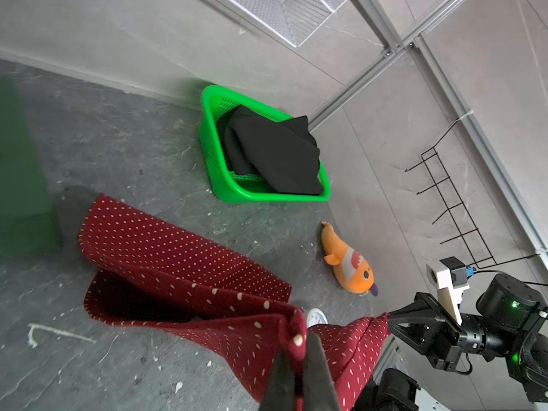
Operator: Before I do anything, I need to know how wide the orange plush fish is.
Robot: 0.083m
Operator: dist the orange plush fish located at (353,272) to the green basket located at (234,187)?
Robot: 0.400m
Operator: The green basket is how far from the camera?
Robot: 0.480m
